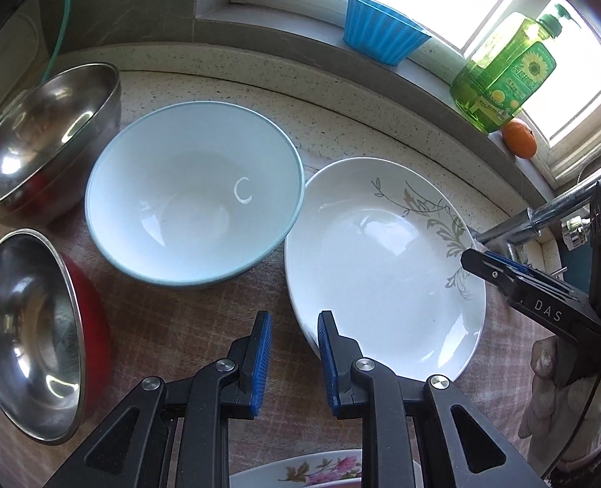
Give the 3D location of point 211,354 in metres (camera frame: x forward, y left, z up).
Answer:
(0.127, 0.052, -0.064)

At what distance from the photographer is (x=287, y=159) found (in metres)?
0.12

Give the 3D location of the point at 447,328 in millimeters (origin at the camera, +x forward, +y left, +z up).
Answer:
(167, -120, -67)

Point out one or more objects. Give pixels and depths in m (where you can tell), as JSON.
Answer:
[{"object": "floral plate", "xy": [311, 469]}, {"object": "light blue bowl", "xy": [195, 196], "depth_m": 0.134}]

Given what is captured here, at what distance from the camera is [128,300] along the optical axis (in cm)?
12.2

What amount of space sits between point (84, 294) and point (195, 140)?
105mm

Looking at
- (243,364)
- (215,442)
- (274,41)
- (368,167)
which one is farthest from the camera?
(274,41)

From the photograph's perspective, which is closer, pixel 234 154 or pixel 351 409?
pixel 351 409

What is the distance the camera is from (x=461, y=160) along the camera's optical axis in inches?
11.68

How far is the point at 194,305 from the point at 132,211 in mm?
66

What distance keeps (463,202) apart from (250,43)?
35.9 centimetres

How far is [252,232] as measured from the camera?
0.12m

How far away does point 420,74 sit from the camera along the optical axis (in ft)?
0.85

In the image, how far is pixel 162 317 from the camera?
0.13m

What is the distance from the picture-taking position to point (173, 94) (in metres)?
0.23

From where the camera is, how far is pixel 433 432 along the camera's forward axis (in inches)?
1.90

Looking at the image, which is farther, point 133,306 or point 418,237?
point 418,237

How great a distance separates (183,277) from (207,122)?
9.4 centimetres
